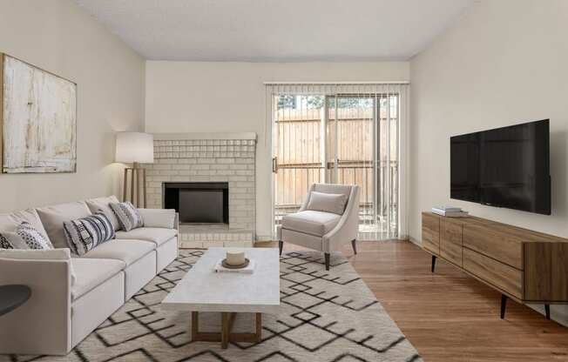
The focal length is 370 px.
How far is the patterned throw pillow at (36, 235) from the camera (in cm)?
238.9
